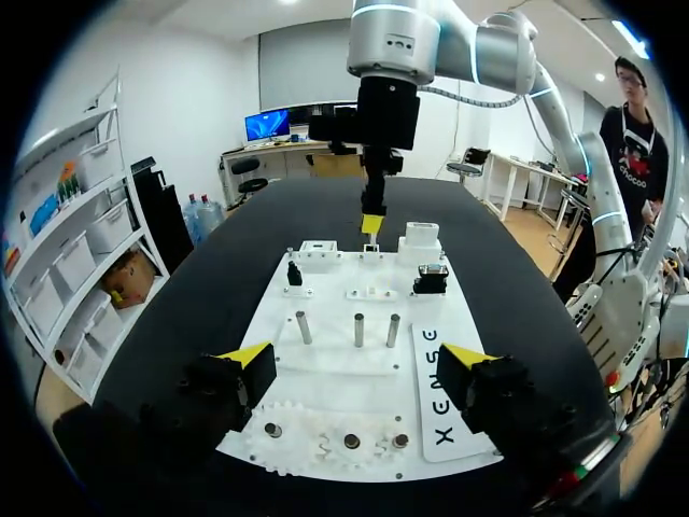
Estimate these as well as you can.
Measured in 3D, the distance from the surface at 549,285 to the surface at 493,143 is 8.1 feet.
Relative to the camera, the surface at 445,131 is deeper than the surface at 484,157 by 2.4 feet.
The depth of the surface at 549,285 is 0.9 feet.
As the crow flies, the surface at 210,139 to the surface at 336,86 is 5.7 feet.
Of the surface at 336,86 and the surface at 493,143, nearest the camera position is the surface at 493,143.
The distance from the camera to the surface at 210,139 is 6.1 feet.
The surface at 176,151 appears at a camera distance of 4.7 feet.
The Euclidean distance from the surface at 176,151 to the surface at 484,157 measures 9.4 feet.
